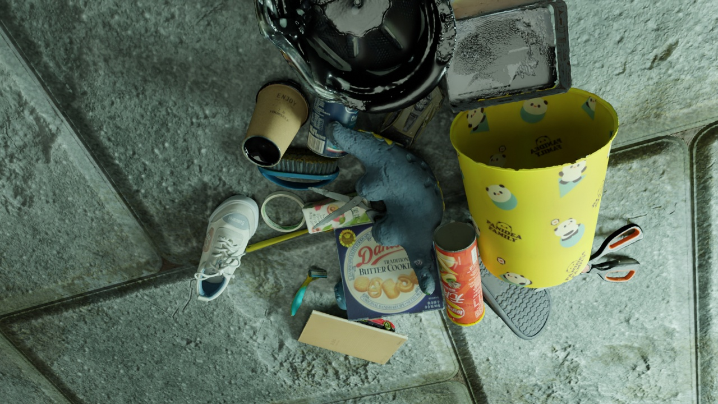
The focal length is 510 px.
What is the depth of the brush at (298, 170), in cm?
90.2
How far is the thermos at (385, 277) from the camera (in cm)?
102.7
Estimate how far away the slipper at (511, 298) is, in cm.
99.7
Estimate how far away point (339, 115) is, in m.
0.797
